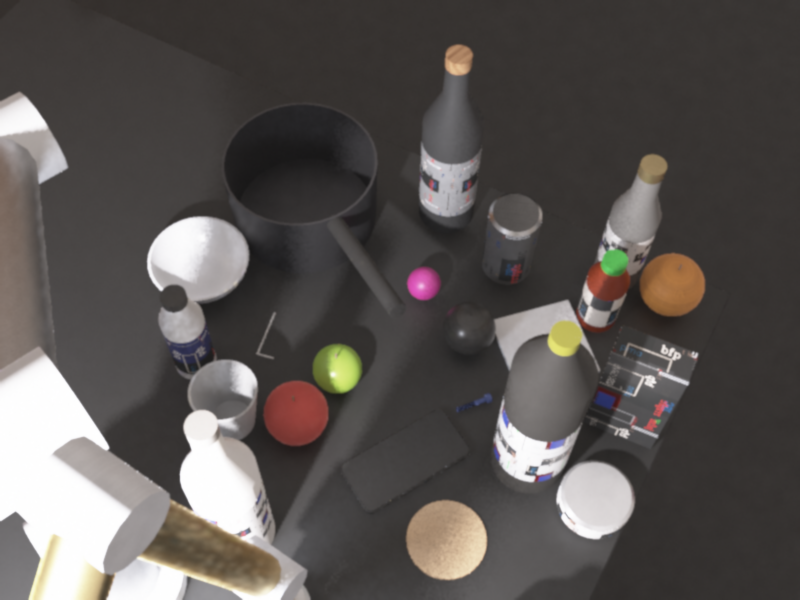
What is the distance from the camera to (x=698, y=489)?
2.183m

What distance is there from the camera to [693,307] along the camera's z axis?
129.0cm

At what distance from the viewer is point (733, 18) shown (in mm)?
2909

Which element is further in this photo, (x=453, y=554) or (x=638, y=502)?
(x=638, y=502)

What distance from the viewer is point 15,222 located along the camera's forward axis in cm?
87.3

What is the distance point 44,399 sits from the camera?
68.6 cm

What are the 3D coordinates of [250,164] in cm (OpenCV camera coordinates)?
(-20.6, -18.7, 139.7)

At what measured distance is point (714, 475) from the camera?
219.9 cm

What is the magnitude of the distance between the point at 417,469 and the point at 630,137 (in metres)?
1.710

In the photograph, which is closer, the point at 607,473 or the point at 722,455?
the point at 607,473

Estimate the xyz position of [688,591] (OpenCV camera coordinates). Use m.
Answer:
(0.589, 0.595, 2.071)

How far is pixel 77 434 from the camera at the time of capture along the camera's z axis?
695 mm

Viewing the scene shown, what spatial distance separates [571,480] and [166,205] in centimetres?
66.6

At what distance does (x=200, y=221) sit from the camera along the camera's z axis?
135.1cm

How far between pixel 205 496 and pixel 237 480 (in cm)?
3.5

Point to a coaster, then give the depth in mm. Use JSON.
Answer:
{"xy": [446, 540], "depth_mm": 1165}

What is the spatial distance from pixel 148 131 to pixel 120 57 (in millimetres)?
158

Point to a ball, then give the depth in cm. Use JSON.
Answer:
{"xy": [424, 283], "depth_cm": 130.0}

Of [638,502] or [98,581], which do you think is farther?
[638,502]
